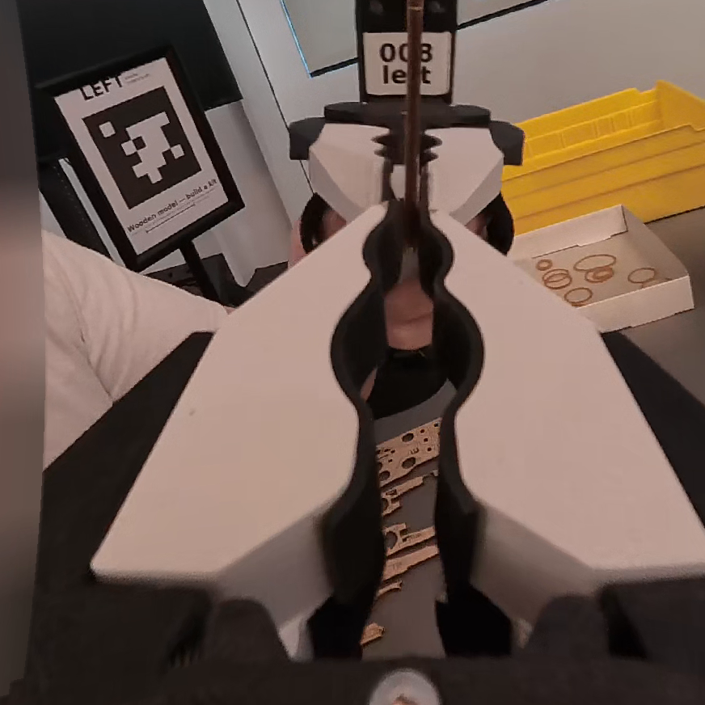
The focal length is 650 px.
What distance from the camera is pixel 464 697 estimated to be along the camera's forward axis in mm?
55

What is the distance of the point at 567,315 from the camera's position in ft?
0.31

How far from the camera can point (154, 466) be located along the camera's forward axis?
0.08 m

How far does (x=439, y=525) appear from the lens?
81 mm

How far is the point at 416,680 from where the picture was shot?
0.06 metres

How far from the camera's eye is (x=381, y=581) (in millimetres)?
435

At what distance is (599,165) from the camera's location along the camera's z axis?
65.0cm

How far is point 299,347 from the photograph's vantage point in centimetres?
9.4
